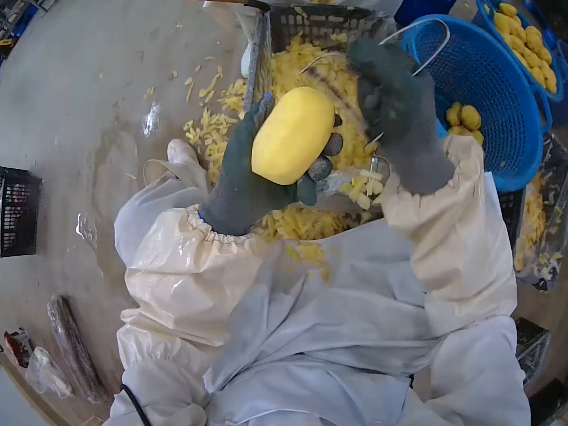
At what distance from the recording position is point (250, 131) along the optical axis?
0.729 feet

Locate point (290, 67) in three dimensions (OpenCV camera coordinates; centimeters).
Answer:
(2.1, -42.0, 60.9)

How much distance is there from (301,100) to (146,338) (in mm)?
303

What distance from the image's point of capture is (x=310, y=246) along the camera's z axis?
58.1cm

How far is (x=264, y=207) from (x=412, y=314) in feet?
0.898

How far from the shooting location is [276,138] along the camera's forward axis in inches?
8.07

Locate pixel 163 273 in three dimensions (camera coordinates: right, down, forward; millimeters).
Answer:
(-130, 66, 233)

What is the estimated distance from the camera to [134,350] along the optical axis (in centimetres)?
21.0

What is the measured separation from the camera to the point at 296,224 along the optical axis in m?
0.704

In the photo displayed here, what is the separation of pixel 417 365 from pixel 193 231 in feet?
1.382

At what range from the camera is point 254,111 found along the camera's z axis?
21.8 centimetres

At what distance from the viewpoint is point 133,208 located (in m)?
0.300

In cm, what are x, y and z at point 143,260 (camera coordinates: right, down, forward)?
(-16.1, 5.5, 24.1)

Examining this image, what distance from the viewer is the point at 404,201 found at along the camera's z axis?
0.224 metres

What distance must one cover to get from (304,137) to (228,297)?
0.199 meters

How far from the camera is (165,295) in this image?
234 mm

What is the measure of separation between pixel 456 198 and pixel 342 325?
26.5 centimetres

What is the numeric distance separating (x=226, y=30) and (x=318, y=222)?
0.825 metres
